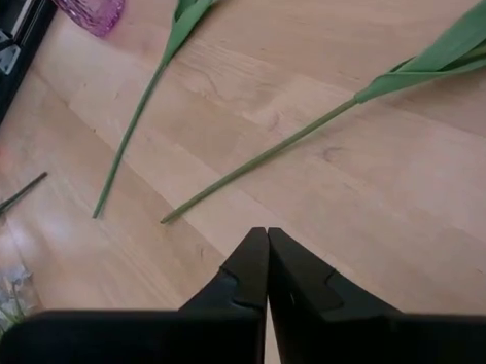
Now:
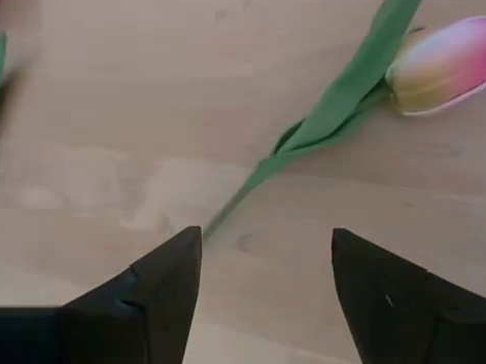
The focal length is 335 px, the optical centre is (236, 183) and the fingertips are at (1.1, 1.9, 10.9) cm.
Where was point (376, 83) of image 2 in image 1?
out of view
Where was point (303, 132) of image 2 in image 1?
[419, 58]
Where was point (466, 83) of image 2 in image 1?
out of view
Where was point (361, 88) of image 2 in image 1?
out of view
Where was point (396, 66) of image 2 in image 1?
out of view
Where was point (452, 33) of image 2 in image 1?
out of view
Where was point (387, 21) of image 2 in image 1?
out of view
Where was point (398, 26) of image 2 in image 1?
out of view
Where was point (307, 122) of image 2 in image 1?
[427, 49]
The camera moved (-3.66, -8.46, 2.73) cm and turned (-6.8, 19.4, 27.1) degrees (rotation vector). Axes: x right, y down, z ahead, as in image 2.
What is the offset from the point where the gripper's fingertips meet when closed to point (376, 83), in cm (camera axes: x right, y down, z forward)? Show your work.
Same point in image 1: out of view, so can't triangulate
Estimated depth ≈ 13.3 cm
Right of the camera = (x - centre x) × depth / focal length = (376 - 236) × 13.3 / 335 = 5.6 cm
Down from the camera = (y - centre y) × depth / focal length = (83 - 183) × 13.3 / 335 = -4.0 cm
Offset = (right, down, depth) - fingertips = (5.6, -4.0, 13.3) - (1.1, 1.9, 10.9) = (4.5, -5.9, 2.4) cm
Between the fingers? no
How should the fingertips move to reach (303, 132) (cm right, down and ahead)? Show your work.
Same point in image 1: (419, 58)
Lens distortion: small
Without the rotation = (419, 58) rotated by (6.8, -19.4, -27.1) degrees = (220, -19)
Disparity in y = -19 - 132 = -151 px
Pixels from centre = -19 - 183 = -202 px
Depth = (focal length × move down - pixels from centre × move ahead) / disparity = (335 × (-8.46) - (-202) × 2.73) / (-151) = (-2834.1 - (-551.46)) / (-151) = -2282.64 / (-151) = 15.1 cm
Right of the camera = (x - centre x) × depth / focal length = (303 - 236) × 15.1 / 335 = 3.0 cm
Down from the camera = (y - centre y) × depth / focal length = (132 - 183) × 15.1 / 335 = -2.3 cm
Offset = (right, down, depth) - fingertips = (3.0, -2.3, 15.1) - (1.1, 1.9, 10.9) = (1.9, -4.2, 4.2) cm
Between the fingers? no
